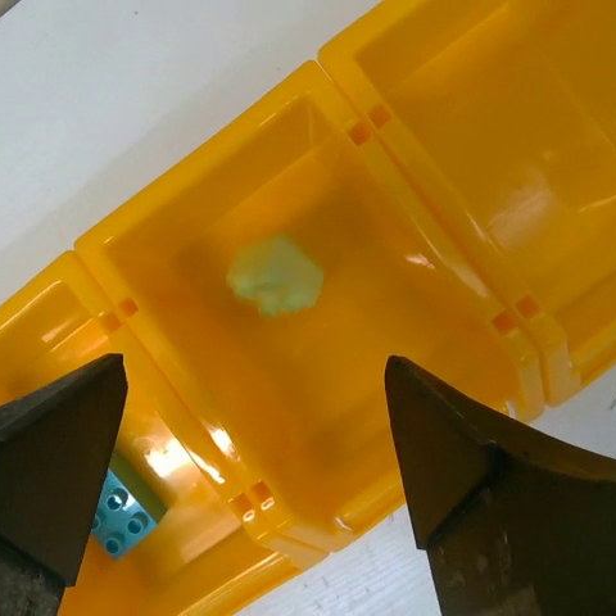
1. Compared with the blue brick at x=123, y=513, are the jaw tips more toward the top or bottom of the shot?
Top
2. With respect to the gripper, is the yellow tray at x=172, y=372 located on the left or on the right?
Left
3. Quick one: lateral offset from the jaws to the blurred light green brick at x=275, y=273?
6mm to the right
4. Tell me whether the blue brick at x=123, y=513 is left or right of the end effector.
Left
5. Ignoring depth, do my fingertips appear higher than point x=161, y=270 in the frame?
No
